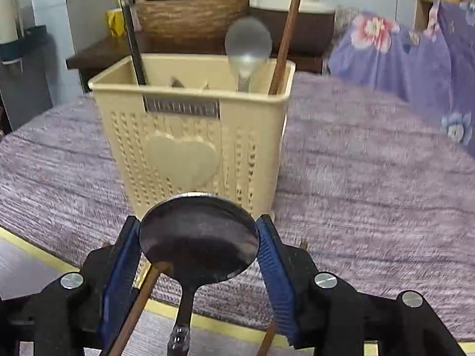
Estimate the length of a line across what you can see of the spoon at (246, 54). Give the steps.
Physical size ≈ 3.4 cm
Endpoints: (228, 60), (271, 46)
Apparent size = √((271 − 228)² + (60 − 46)²) = 45 px
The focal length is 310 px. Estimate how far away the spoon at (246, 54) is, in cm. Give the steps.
Distance = focal length × physical size ÷ apparent size = 310 × 3.4 ÷ 45 = 23.4 cm
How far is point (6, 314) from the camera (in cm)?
6.2
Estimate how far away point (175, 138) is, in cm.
21.0
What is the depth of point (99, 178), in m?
0.367
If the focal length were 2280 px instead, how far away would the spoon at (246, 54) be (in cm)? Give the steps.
Distance = focal length × physical size ÷ apparent size = 2280 × 3.4 ÷ 45 = 172.3 cm
